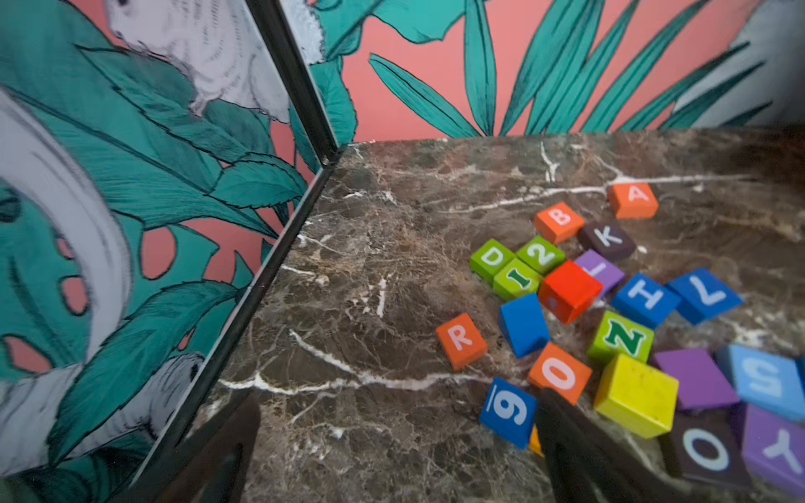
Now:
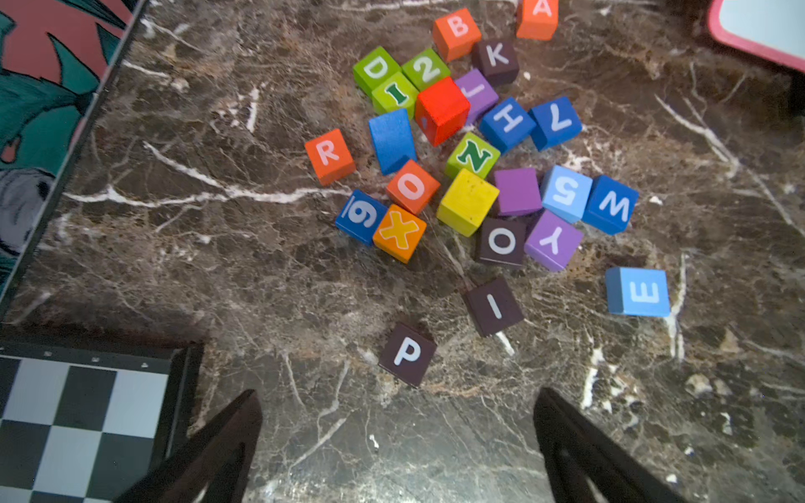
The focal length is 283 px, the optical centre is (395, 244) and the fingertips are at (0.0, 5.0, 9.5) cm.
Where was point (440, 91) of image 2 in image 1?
[566, 274]
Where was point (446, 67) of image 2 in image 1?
[559, 250]
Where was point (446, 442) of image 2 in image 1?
out of view
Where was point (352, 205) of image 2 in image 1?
[496, 396]
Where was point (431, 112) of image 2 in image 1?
[563, 295]
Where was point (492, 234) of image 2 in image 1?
[686, 438]
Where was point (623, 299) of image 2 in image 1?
out of view
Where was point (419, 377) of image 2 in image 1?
out of view
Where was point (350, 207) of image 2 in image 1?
[494, 399]
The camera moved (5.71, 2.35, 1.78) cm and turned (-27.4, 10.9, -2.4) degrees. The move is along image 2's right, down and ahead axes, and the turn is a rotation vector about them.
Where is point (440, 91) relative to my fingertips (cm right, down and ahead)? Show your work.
In image 1: (566, 274)
Lens distortion: small
With the camera's turn undone = (566, 274) rotated by (27.4, -10.9, 2.4) degrees = (508, 143)
Shift in x = 508 - 440 = 68 px
Pixels from centre = 508 - 395 = 113 px
Depth = (focal length × move right - pixels from centre × move ahead) / shift = (283 × 5.71 - 113 × 1.78) / 68 = (1615.93 - 201.14) / 68 = 1414.79 / 68 = 20.8 cm
Right of the camera ≈ 3.4 cm
Down from the camera ≈ -10.5 cm
Offset = (right, down, depth) - fingertips = (3.4, -10.5, 20.8) - (0.0, 5.0, 9.5) = (3.4, -15.5, 11.3) cm
Between the fingers? no
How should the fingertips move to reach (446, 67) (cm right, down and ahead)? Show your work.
In image 1: (559, 250)
Lens distortion: small
With the camera's turn undone = (559, 250) rotated by (27.4, -10.9, 2.4) degrees = (508, 117)
Shift in x = 508 - 446 = 62 px
Pixels from centre = 508 - 395 = 113 px
Depth = (focal length × move right - pixels from centre × move ahead) / shift = (283 × 5.71 - 113 × 1.78) / 62 = (1615.93 - 201.14) / 62 = 1414.79 / 62 = 22.8 cm
Right of the camera ≈ 4.1 cm
Down from the camera ≈ -13.3 cm
Offset = (right, down, depth) - fingertips = (4.1, -13.3, 22.8) - (0.0, 5.0, 9.5) = (4.1, -18.3, 13.3) cm
Between the fingers? no
